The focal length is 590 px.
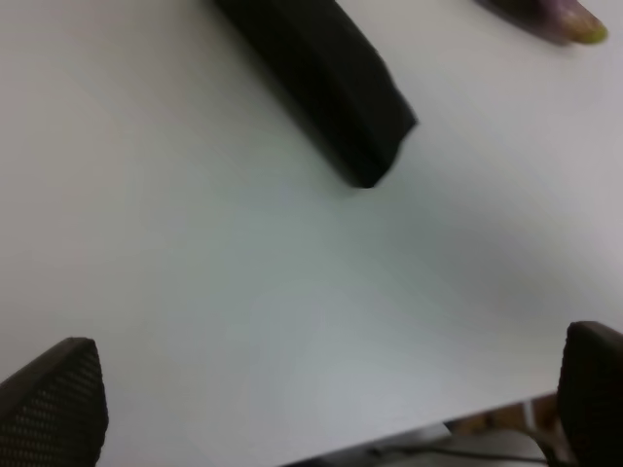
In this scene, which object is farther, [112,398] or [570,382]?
[112,398]

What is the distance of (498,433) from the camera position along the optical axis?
44.6 centimetres

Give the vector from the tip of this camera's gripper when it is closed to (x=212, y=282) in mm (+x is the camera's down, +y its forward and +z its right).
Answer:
(1, 231, -64)

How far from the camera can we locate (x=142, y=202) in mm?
341

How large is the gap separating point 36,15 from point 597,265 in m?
0.450

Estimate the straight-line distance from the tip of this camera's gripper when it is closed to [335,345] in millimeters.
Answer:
267

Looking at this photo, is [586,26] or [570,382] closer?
[570,382]

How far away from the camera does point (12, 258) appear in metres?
0.308

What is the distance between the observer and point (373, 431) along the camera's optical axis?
0.387 meters

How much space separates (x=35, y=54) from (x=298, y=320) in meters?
0.215

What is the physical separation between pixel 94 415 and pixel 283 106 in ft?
0.999

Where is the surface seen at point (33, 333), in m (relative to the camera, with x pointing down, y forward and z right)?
(0.050, 0.306, -0.143)

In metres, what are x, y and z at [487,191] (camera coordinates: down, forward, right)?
(-0.034, 0.460, 0.133)

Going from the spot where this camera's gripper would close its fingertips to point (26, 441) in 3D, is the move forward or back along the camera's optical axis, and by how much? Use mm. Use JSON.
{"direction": "back", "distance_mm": 34}

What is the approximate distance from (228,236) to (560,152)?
0.301 meters

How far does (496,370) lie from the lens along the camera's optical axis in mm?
441

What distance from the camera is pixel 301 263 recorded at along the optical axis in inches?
14.94

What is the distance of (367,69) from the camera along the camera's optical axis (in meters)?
0.375

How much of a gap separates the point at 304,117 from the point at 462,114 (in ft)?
0.453

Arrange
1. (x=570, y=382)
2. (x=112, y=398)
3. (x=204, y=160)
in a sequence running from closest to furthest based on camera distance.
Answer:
(x=570, y=382), (x=112, y=398), (x=204, y=160)

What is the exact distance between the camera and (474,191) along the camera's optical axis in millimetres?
455

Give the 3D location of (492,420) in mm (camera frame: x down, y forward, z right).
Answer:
(139, 445, 132)

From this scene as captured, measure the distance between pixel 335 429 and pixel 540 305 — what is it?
0.656 feet

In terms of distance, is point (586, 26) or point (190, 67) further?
point (586, 26)

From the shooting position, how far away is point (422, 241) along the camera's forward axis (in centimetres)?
42.7

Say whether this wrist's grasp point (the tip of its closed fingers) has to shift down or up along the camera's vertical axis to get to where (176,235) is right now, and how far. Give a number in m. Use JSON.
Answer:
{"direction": "up", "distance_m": 0.027}

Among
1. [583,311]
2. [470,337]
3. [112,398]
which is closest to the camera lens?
[112,398]
